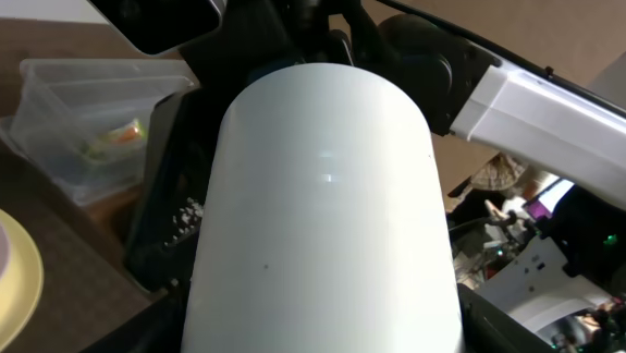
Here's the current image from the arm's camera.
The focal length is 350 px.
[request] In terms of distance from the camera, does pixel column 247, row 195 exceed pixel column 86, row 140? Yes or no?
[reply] no
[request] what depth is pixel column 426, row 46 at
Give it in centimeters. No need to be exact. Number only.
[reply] 20
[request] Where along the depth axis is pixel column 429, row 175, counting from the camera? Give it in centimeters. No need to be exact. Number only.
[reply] 9
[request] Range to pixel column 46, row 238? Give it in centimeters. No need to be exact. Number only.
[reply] 37
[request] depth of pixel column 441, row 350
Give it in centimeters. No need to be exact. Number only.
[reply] 7
